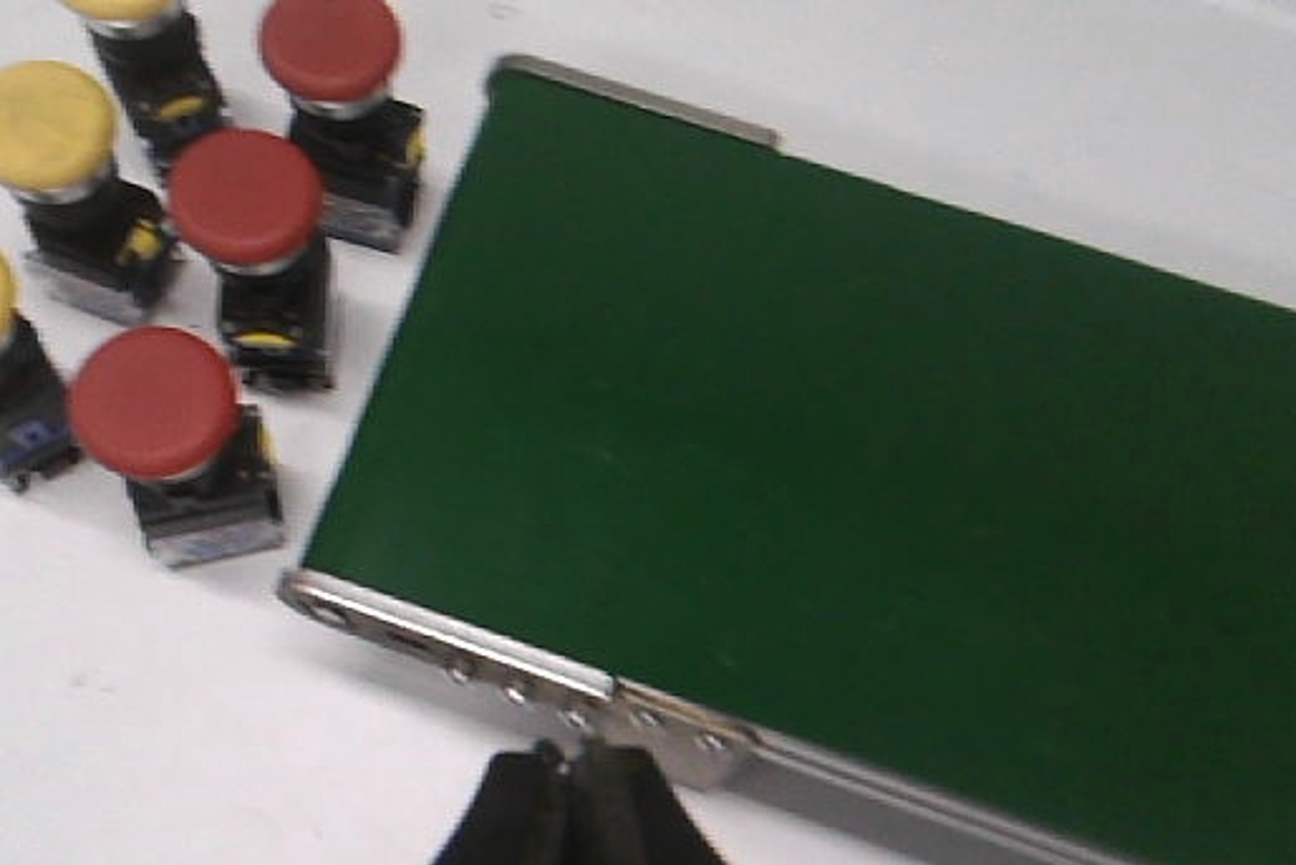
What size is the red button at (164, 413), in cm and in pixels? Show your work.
Physical span: about 3.7 cm
Opposite edges: (100, 348), (210, 459)
Span in the image = sqrt((210 - 100)^2 + (459 - 348)^2) = 156 px
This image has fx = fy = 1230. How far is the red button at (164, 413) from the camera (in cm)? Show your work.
Depth = focal length * physical span / span in the image = 1230 * 3.7 / 156 = 29.2 cm
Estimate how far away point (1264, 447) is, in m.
0.306
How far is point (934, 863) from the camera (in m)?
0.337
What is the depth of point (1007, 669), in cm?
28.3
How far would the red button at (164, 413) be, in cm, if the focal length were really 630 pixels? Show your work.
Depth = focal length * physical span / span in the image = 630 * 3.7 / 156 = 14.9 cm
